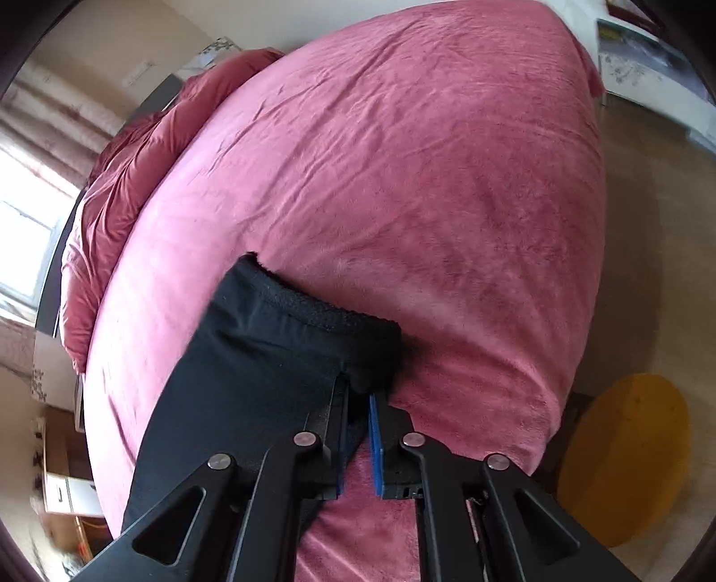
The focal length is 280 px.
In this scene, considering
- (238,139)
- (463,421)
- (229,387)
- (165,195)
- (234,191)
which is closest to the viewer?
(463,421)

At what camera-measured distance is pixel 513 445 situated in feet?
0.330

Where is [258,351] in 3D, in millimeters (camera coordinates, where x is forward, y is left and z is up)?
(168, 62, -25)

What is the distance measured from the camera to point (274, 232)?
20.8 cm

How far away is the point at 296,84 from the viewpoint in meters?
0.349

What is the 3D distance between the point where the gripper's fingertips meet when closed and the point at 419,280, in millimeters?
63

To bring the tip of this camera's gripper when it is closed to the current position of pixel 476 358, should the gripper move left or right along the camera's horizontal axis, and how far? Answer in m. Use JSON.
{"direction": "right", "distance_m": 0.055}

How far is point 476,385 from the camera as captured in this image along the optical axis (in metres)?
0.114

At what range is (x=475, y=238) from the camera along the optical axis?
0.131 metres

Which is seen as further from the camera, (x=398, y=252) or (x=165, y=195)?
(x=165, y=195)

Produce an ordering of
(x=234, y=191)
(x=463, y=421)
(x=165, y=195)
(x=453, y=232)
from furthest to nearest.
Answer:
(x=165, y=195), (x=234, y=191), (x=453, y=232), (x=463, y=421)

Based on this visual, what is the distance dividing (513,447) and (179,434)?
9.51 inches

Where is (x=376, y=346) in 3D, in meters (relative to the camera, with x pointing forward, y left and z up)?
(0.136, -0.011, -0.017)

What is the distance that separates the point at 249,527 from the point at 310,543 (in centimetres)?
11.4

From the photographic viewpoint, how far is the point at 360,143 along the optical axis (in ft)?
0.638

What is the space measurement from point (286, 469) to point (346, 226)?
0.488ft

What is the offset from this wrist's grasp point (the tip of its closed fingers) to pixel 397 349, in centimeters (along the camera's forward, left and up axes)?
(0.8, -2.0, 1.8)

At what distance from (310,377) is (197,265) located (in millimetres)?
210

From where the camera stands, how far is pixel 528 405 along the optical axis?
10.2 cm

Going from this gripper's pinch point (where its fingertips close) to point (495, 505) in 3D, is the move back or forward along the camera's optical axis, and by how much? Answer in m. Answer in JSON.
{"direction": "back", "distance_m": 0.080}

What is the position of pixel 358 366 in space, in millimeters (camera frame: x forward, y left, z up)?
(133, -1, -26)

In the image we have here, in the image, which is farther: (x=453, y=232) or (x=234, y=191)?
(x=234, y=191)

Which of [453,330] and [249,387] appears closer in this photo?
[453,330]

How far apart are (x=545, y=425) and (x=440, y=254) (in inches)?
4.05

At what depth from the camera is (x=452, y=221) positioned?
140mm

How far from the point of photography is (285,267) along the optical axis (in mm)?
190

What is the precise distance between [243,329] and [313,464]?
128 millimetres
